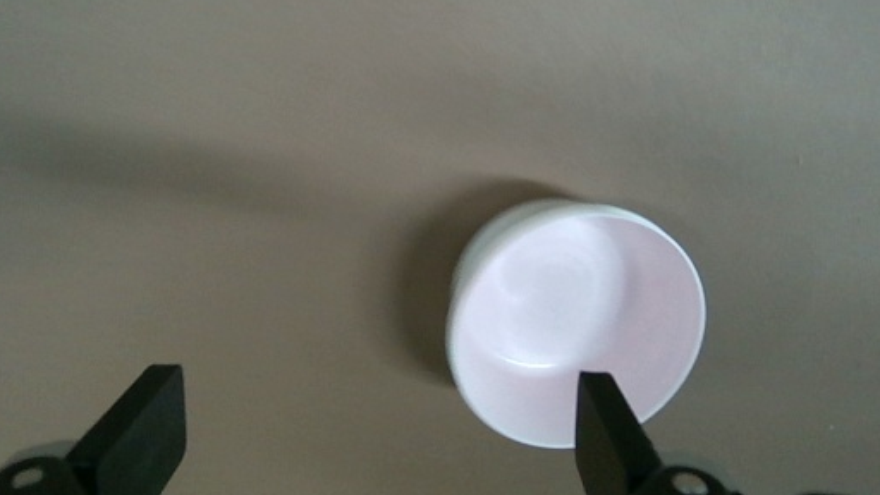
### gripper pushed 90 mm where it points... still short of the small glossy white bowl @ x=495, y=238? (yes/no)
Yes.

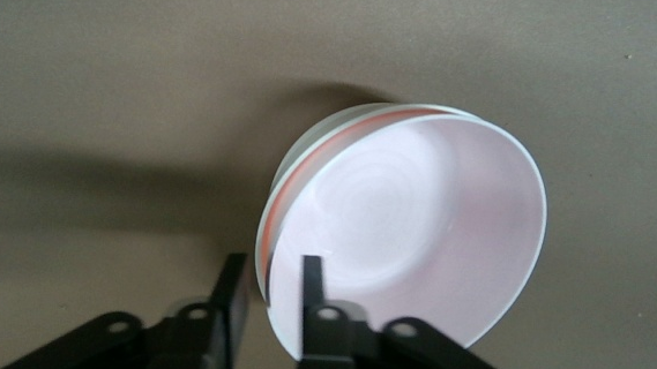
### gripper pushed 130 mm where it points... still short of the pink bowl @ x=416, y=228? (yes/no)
No.

